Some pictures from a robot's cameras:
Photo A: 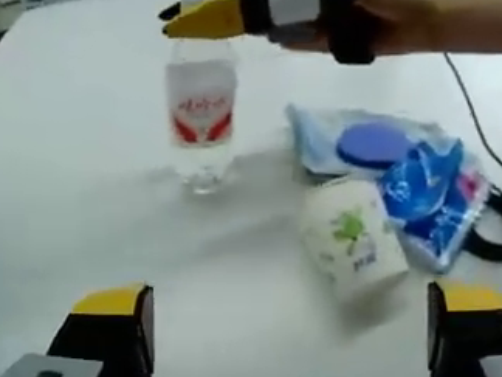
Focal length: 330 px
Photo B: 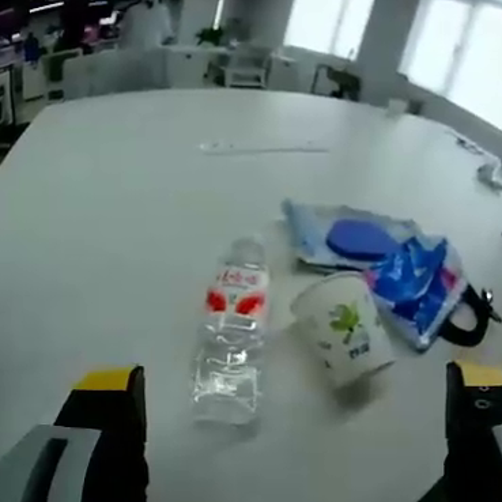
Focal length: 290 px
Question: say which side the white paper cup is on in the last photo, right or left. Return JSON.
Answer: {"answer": "right"}

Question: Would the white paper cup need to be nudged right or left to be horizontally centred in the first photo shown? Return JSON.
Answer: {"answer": "left"}

